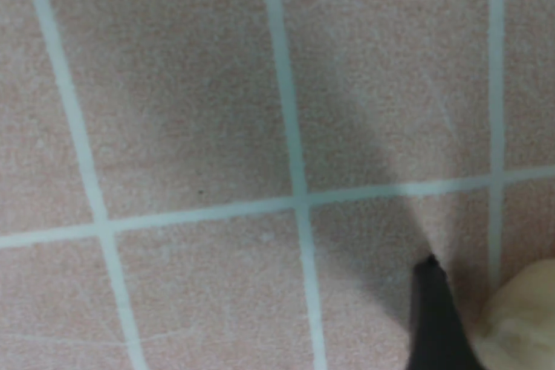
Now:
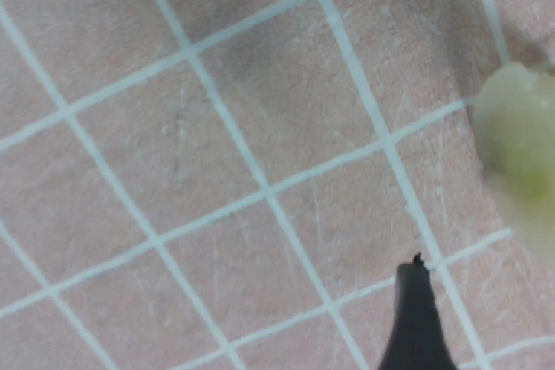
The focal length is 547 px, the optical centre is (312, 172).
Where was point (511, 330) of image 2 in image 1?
out of view
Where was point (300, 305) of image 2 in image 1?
out of view
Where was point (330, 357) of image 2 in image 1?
out of view
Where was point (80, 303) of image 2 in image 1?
out of view
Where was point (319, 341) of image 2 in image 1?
out of view
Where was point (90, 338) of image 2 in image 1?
out of view
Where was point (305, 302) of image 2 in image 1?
out of view
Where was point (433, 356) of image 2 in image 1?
on the gripper
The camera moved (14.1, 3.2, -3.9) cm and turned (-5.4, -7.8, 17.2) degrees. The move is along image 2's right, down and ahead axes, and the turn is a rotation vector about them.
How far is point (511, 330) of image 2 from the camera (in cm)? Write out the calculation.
Match in image 1: out of view, so can't triangulate
Estimated depth ≈ 21.2 cm
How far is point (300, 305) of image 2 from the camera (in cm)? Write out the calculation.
Match in image 1: out of view, so can't triangulate
Estimated depth ≈ 20.1 cm
